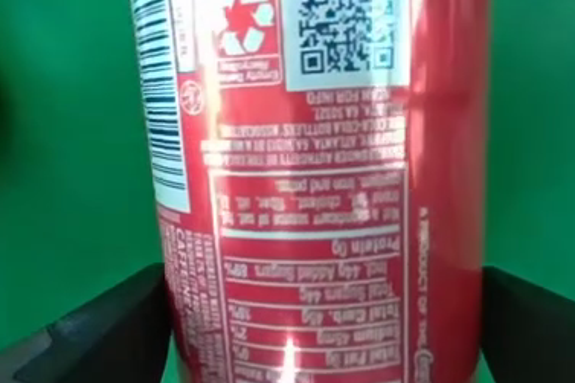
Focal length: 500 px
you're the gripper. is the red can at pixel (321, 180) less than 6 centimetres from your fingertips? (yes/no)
Yes.
